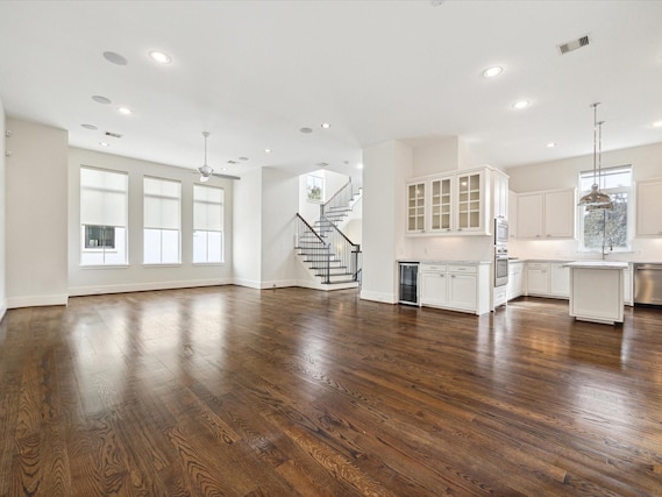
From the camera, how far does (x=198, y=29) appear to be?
10.3 ft

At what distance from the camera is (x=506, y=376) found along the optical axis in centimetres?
268

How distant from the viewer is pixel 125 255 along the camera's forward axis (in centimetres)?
779

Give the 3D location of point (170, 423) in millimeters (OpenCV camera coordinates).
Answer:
(-997, 1088, 1992)

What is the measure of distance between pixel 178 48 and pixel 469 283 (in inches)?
206

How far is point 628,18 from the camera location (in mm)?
2812

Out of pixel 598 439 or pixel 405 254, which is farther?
pixel 405 254

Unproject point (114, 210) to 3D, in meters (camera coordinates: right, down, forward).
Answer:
(-5.13, -0.91, 7.63)

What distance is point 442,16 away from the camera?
113 inches

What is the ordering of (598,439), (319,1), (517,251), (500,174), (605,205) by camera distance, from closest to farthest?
(598,439)
(319,1)
(605,205)
(500,174)
(517,251)

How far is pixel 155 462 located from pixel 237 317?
3449 mm

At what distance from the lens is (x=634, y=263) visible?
5969mm

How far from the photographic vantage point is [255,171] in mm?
8783

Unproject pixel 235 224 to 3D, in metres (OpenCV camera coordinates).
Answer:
(-2.86, -0.74, 9.57)

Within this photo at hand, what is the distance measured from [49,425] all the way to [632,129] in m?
8.42

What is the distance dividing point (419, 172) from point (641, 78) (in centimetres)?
340

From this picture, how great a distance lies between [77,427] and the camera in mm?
1948

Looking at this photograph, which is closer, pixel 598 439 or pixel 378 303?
pixel 598 439

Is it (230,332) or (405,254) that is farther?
(405,254)

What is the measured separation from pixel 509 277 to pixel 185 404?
641 cm

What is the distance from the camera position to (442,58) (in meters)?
3.50

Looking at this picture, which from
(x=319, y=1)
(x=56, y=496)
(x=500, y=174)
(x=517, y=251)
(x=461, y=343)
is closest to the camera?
(x=56, y=496)

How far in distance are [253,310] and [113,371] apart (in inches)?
111
